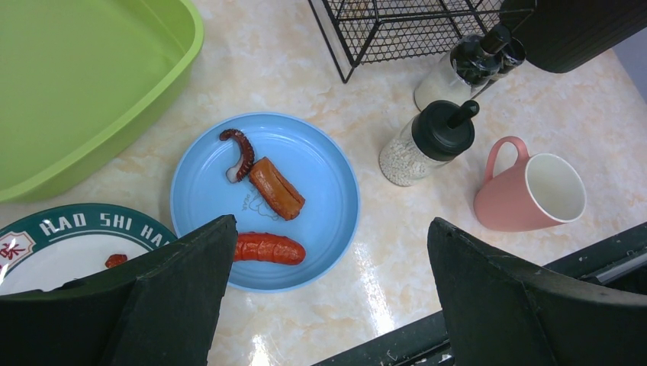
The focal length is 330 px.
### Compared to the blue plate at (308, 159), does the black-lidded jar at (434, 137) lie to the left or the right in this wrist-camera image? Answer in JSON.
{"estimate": "right"}

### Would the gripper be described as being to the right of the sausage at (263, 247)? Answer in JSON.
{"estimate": true}

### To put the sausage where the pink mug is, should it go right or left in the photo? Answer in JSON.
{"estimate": "right"}

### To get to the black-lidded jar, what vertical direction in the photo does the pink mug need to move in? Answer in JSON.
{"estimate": "up"}

